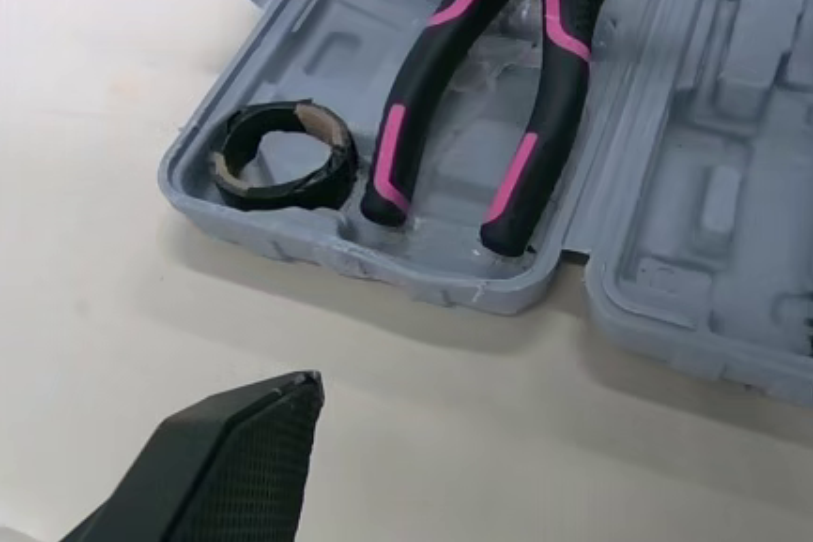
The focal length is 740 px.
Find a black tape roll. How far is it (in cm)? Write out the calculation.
Position in the image: (325, 186)
Edge pixels: (211, 157), (355, 153)
Apparent size = √((355 - 211)² + (157 - 153)²) = 144 px
Real size ≈ 4.5 cm
Depth = focal length · real size / apparent size = 740 · 4.5 / 144 = 23.1 cm
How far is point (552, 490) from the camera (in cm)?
19.1
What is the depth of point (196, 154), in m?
0.23
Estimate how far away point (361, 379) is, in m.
0.21
